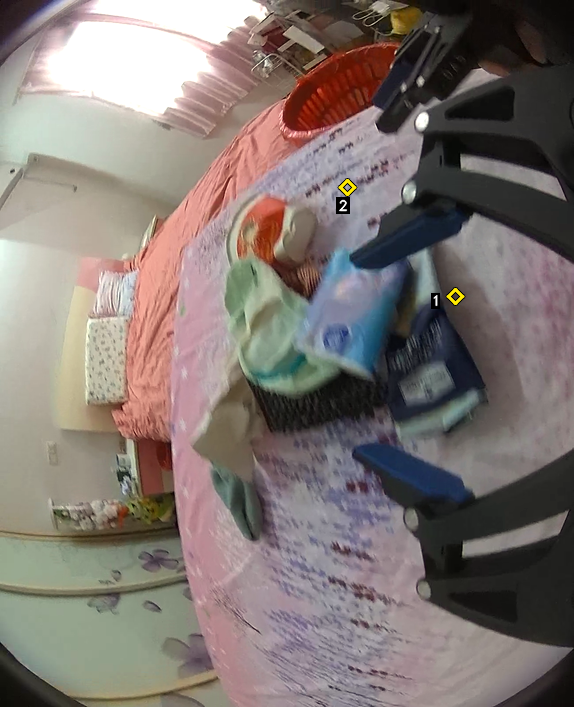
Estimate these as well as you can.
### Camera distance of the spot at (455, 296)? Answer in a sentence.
From where the picture was taken, the spot at (455, 296) is about 6 inches away.

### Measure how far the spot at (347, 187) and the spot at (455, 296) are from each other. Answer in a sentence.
distance from the spot at (347, 187) to the spot at (455, 296) is roughly 6 inches

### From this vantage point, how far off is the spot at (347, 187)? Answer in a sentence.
The spot at (347, 187) lies at roughly 8 inches from the camera.

